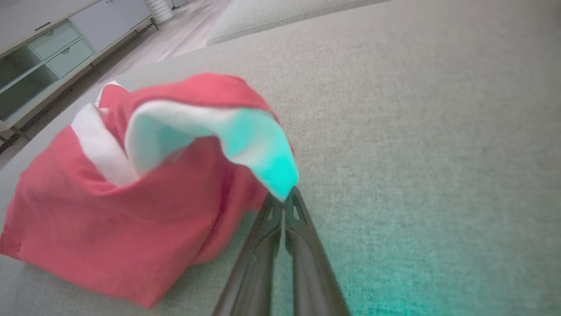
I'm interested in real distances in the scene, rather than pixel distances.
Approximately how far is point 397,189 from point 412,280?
0.045 metres

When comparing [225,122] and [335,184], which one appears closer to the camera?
[225,122]

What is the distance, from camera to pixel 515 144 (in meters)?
0.111

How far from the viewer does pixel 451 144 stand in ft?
0.398

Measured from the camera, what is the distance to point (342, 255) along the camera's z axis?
10.9 centimetres

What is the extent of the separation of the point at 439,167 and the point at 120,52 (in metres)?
3.368

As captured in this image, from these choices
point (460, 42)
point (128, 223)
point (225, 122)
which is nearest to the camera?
point (225, 122)

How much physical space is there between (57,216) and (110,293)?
0.175ft

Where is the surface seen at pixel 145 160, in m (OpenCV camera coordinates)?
(-0.056, -0.006, 0.088)

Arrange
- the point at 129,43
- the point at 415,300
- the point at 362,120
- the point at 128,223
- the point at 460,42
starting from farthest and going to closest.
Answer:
the point at 129,43
the point at 460,42
the point at 362,120
the point at 128,223
the point at 415,300

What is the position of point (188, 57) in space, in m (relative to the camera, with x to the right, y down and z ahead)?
(-0.154, -0.198, 0.352)

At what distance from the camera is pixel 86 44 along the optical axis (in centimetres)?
187.4

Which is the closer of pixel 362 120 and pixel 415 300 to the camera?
pixel 415 300

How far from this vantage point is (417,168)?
4.72 inches

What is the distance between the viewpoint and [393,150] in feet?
0.424

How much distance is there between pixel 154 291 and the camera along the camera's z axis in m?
0.113

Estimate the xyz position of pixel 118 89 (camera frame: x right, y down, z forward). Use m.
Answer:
(-0.175, -0.093, 0.225)

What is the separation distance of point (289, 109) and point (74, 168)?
0.141 metres

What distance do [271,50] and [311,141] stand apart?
0.558 ft

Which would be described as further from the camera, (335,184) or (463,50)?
(463,50)

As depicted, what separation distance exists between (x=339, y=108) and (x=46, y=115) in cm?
264.9

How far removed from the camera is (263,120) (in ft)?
0.233

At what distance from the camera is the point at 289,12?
0.490 metres
